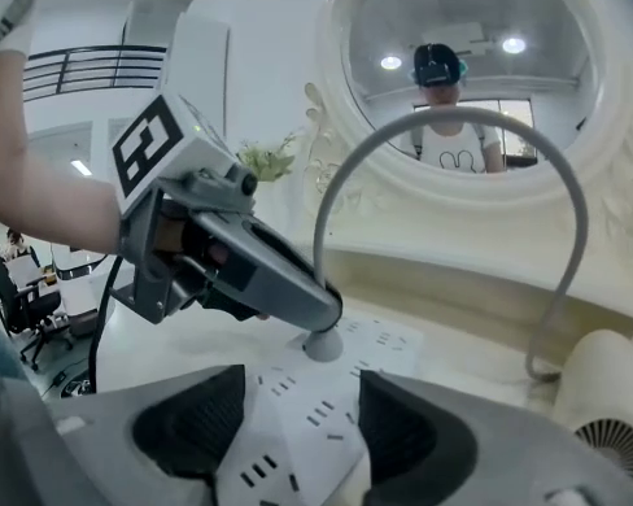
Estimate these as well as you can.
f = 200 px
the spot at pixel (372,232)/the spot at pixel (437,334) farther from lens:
spot at pixel (372,232)
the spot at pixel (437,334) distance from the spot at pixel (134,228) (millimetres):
285
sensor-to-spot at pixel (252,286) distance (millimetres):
105
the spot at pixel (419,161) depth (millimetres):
277
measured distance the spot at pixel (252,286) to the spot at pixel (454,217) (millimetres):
285
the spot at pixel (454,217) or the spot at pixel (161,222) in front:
spot at pixel (161,222)
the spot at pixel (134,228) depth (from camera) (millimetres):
84
